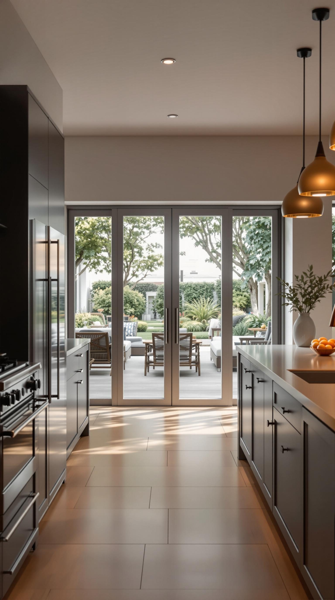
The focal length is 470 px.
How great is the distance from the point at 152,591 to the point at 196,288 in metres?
3.92

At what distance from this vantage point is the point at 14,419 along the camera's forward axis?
80.4 inches

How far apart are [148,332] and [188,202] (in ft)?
5.36

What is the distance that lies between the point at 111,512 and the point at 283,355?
1.58m

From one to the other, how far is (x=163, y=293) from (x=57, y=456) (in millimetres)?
3005

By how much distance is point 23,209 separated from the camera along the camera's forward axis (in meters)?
2.52

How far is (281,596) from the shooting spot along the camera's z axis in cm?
210

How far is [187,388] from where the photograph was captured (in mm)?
5766

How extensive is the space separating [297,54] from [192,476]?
326 cm

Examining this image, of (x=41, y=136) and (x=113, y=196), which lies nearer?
(x=41, y=136)

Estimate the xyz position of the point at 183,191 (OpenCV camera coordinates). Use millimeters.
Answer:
(183, -1256, 5438)

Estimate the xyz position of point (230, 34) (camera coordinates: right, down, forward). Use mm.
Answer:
(439, -1850, 3273)

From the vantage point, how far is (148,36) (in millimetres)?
3312

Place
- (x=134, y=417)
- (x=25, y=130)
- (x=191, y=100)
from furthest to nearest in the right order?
1. (x=134, y=417)
2. (x=191, y=100)
3. (x=25, y=130)

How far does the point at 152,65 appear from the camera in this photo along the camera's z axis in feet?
12.2

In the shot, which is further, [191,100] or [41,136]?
[191,100]

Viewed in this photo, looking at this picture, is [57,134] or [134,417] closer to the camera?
[57,134]

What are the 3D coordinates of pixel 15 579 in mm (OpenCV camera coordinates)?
(-715, 1315, 2217)

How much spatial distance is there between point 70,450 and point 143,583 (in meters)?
1.71

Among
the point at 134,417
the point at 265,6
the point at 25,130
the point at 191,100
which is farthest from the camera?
the point at 134,417

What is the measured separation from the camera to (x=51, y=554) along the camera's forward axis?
2.44 m

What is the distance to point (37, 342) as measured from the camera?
2611 mm

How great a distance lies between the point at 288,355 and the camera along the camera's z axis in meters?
3.42
